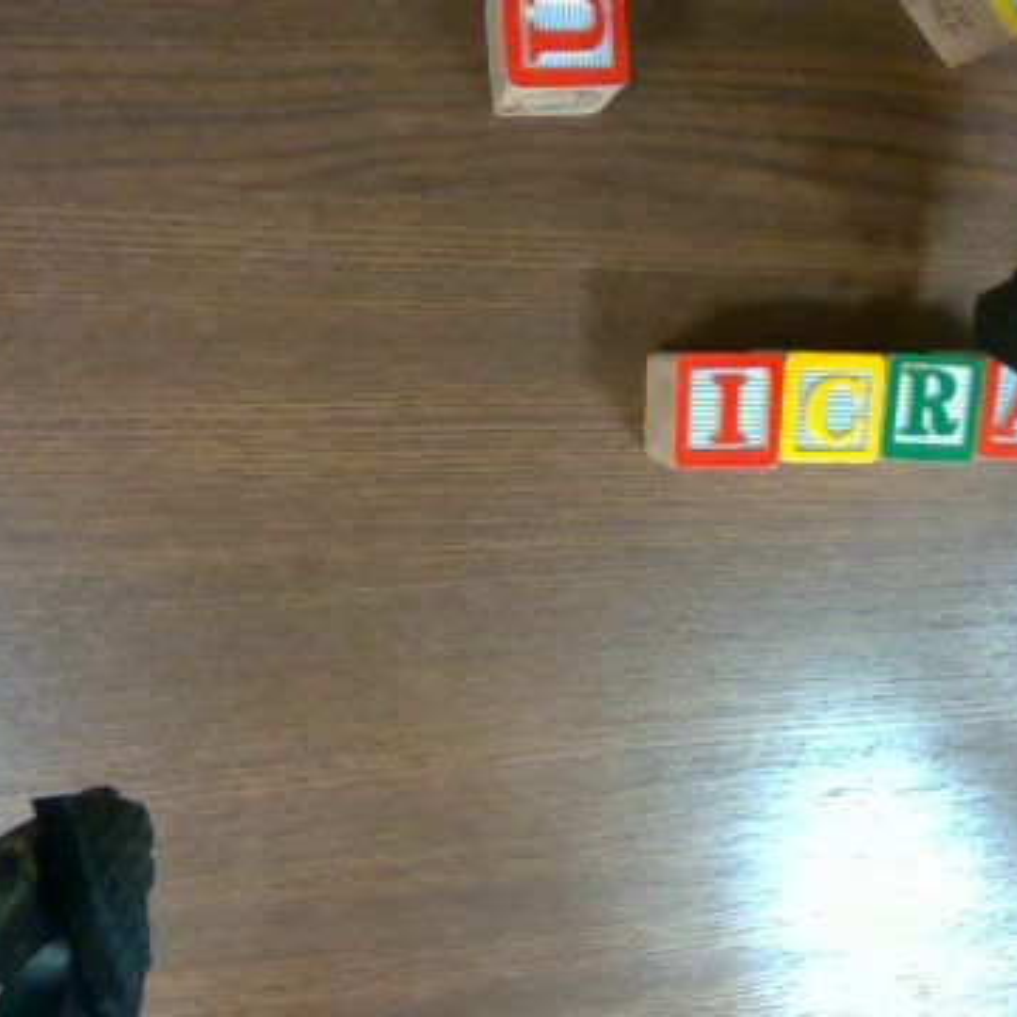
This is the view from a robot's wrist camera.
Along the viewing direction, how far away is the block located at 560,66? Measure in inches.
Its depth is about 8.7 inches.
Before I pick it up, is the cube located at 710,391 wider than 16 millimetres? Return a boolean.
True
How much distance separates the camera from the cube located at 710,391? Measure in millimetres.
The camera is 244 millimetres from the cube located at 710,391.
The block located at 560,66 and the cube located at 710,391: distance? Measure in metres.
~0.088 metres
